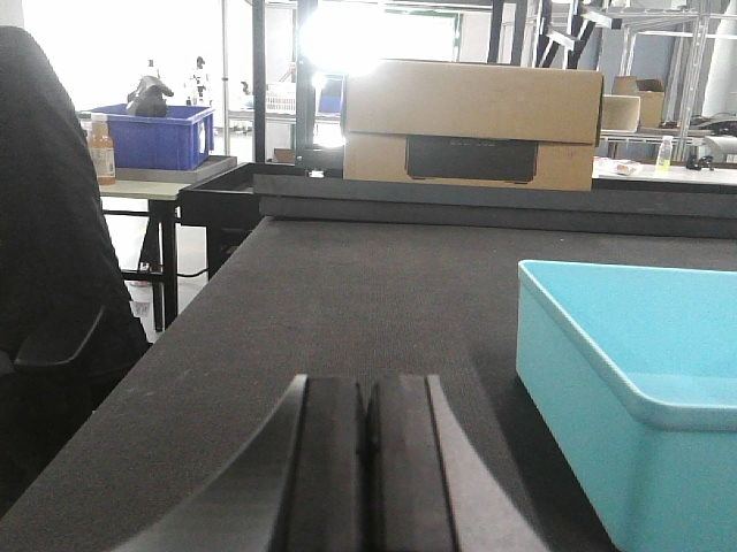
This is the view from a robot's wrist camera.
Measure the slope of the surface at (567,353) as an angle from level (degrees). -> 86
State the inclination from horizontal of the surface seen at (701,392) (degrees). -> 2
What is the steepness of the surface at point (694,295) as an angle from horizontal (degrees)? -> 86
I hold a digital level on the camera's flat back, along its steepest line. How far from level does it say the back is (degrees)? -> 72
